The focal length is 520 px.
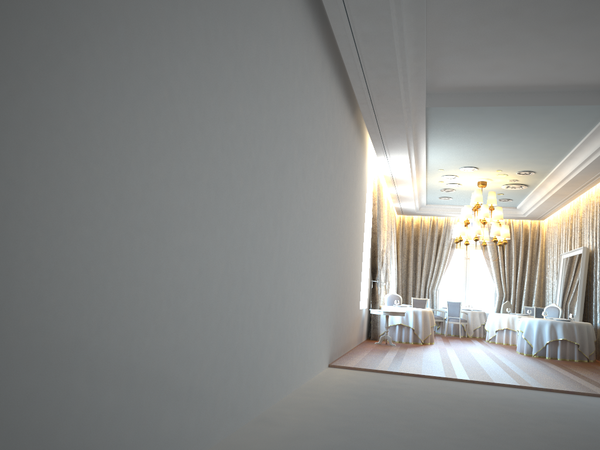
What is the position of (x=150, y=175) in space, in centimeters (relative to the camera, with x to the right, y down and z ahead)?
(-76, -25, 265)

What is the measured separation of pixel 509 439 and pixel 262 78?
3669 millimetres

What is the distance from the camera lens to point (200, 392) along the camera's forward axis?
3.36 meters

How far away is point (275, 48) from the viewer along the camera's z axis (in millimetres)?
4603

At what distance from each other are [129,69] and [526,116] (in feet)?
26.5

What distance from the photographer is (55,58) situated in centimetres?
195

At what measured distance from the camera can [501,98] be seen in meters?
8.57

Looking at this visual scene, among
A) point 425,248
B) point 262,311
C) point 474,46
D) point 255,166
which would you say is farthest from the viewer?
point 425,248

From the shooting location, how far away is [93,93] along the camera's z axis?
2.18 m

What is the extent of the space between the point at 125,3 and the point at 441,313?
16.0 meters

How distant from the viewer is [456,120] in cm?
937

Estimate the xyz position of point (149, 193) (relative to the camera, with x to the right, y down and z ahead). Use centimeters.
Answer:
(-77, -16, 264)

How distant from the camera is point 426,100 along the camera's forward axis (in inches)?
349

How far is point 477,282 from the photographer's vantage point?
80.6ft

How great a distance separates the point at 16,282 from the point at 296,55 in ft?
13.5

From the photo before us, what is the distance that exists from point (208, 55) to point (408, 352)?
8.51 metres

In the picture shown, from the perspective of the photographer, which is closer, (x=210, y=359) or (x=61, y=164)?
(x=61, y=164)

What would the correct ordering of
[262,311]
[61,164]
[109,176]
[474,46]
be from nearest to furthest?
[61,164]
[109,176]
[262,311]
[474,46]

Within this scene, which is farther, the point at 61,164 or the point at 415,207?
the point at 415,207

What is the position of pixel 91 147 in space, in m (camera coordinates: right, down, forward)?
(-0.88, -0.32, 2.18)

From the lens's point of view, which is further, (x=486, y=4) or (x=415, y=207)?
(x=415, y=207)

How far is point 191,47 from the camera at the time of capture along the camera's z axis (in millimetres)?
3037

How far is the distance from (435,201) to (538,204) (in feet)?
10.5
